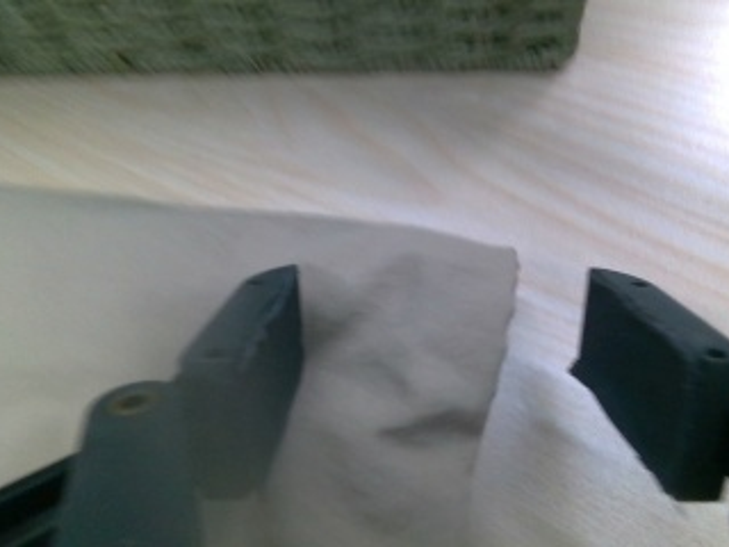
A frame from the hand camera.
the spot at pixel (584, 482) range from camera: 11.7 cm
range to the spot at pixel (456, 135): 16.6 cm
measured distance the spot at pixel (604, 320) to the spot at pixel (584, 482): 5.3 cm
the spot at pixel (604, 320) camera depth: 8.7 cm
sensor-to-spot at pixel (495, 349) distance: 12.0 cm
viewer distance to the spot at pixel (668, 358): 6.9 cm
